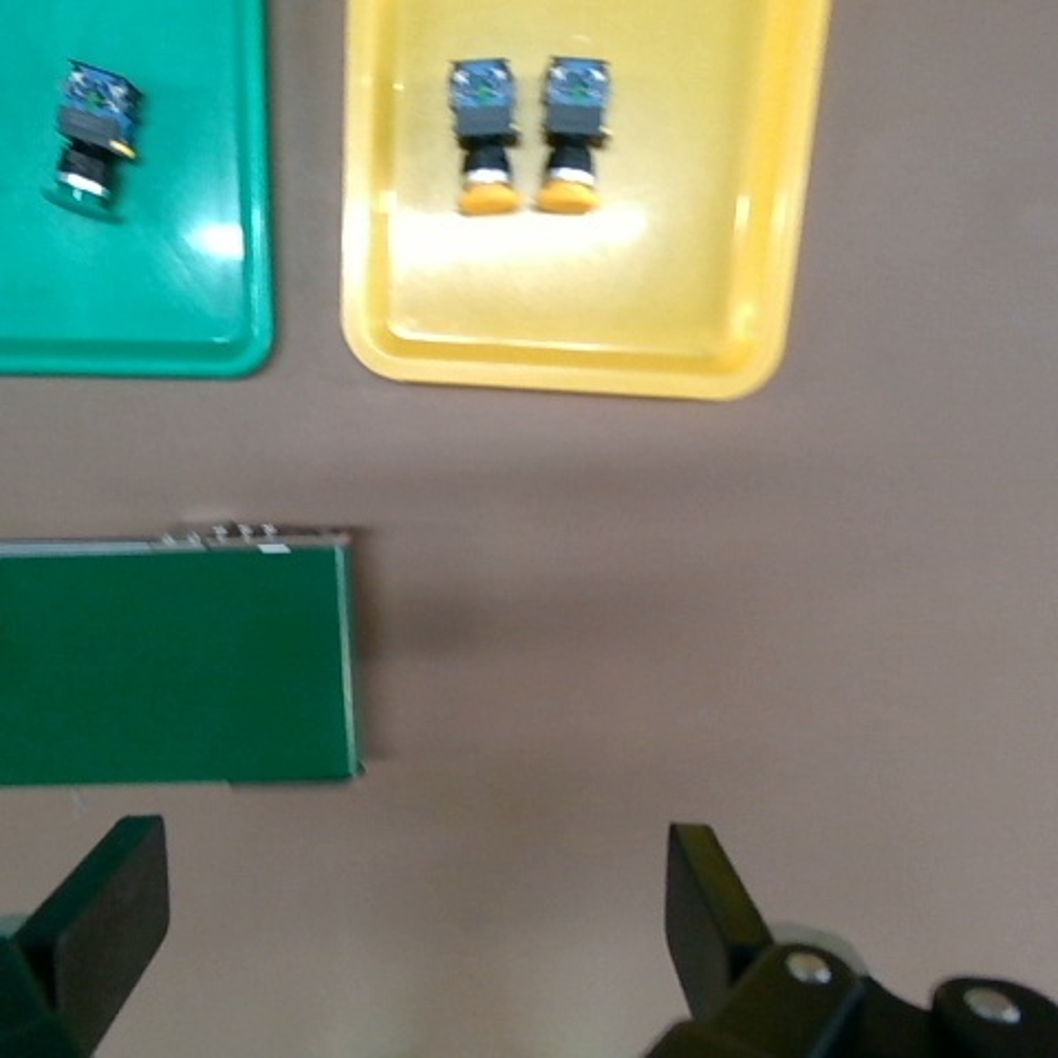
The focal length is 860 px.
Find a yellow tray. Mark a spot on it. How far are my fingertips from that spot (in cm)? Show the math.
Where the fingertips would meet: pixel (425, 843), depth ≈ 16.4 cm
Yellow tray: pixel (655, 296), depth ≈ 53.5 cm
Ahead = object depth - fingertip depth = 53.5 - 16.4 = 37.1 cm
Right of the fingertips ≈ 12.0 cm
Down from the fingertips ≈ -20.8 cm
Straight-line distance = √(ahead² + right² + down²) = √(37.1² + 12.0² + (-20.8)²) = 44.2 cm
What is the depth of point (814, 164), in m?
0.517
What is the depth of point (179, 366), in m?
0.518
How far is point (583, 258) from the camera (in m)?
0.530
